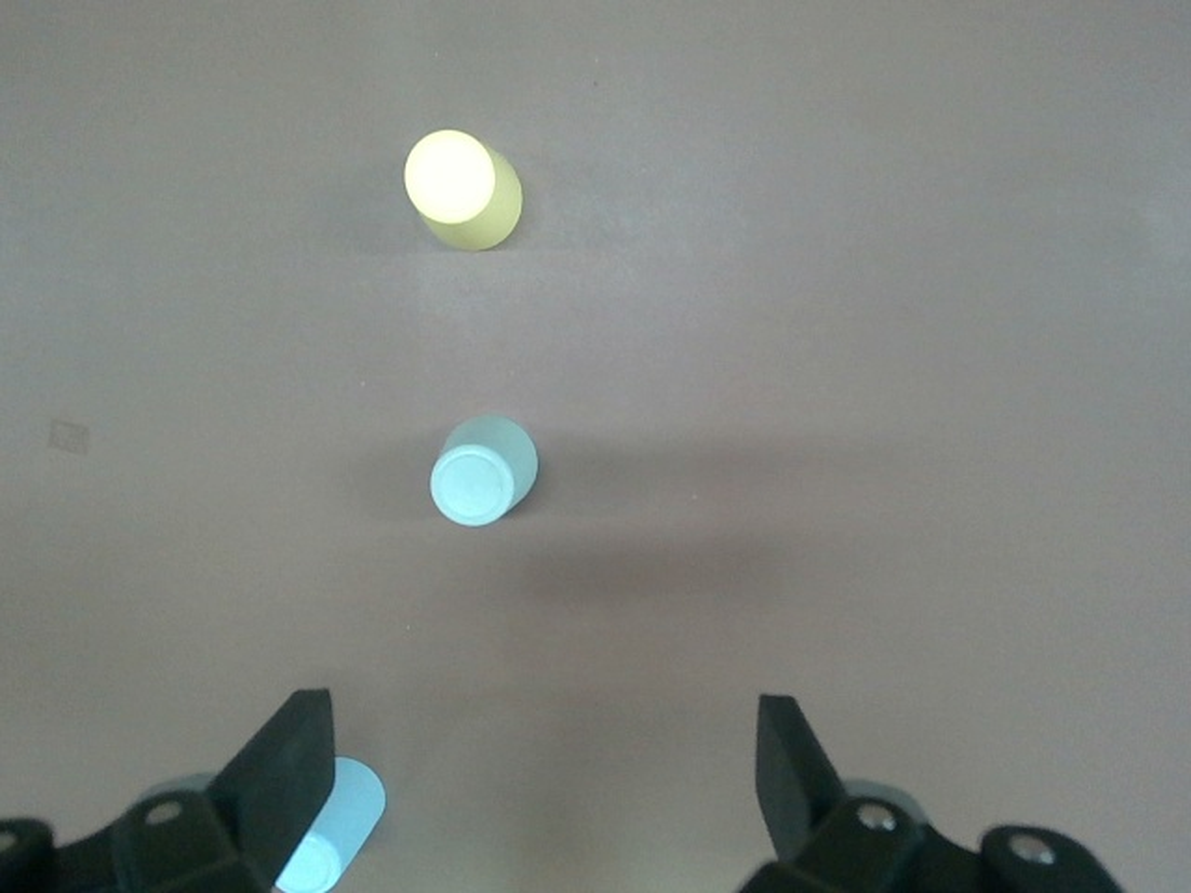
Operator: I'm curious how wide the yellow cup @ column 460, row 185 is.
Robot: 64 mm
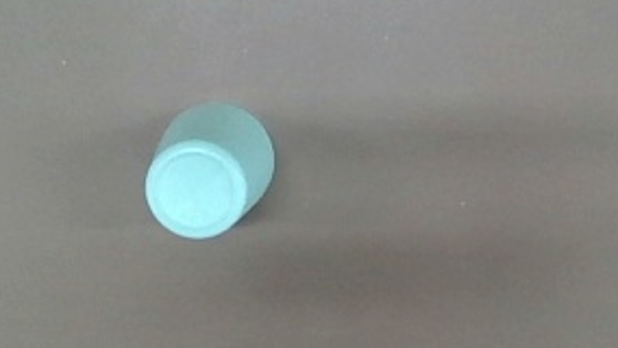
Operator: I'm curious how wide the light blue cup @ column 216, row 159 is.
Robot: 67 mm
